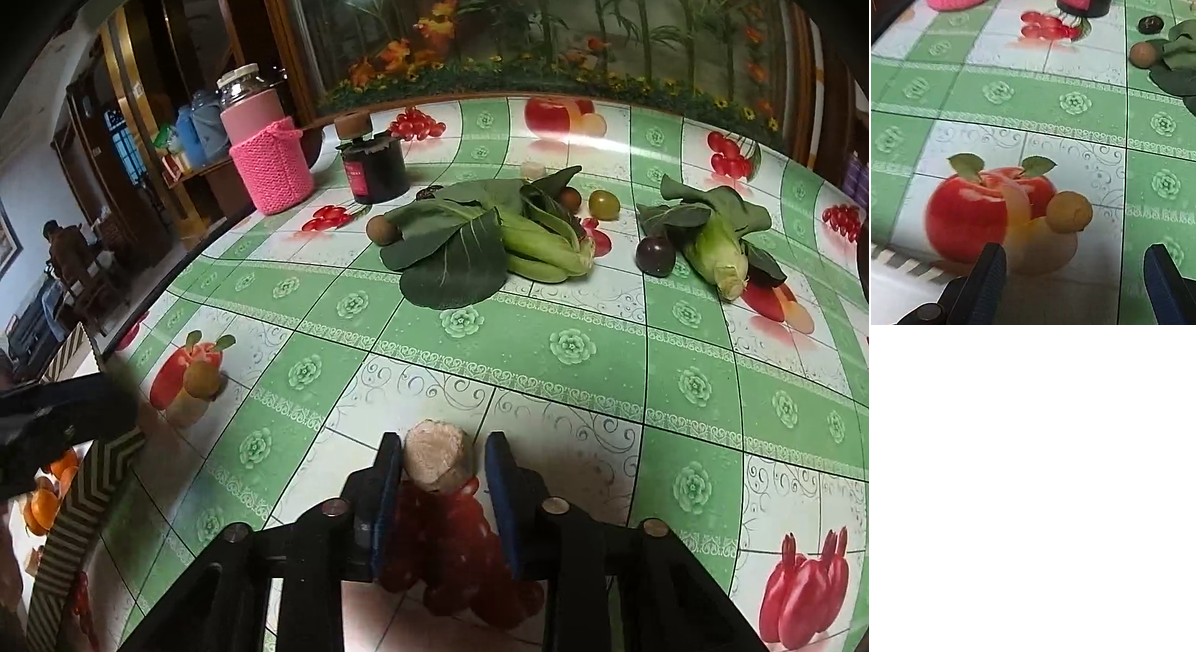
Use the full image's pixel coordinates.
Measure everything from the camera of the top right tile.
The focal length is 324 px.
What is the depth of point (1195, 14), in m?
0.340
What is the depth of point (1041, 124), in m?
0.219
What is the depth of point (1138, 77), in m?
0.259
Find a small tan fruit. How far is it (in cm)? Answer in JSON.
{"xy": [1070, 213], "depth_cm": 18.7}
